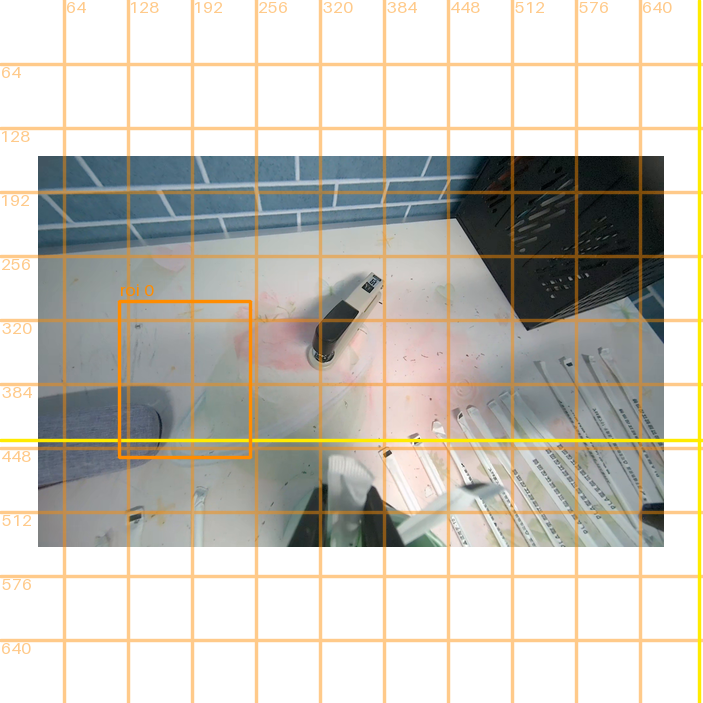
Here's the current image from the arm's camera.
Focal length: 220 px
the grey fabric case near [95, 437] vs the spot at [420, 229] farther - the spot at [420, 229]
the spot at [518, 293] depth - 36.3 cm
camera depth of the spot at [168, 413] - 24.3 cm
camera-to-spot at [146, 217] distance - 31.1 cm
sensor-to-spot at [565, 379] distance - 34.4 cm
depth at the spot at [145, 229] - 32.2 cm
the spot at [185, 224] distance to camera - 33.3 cm
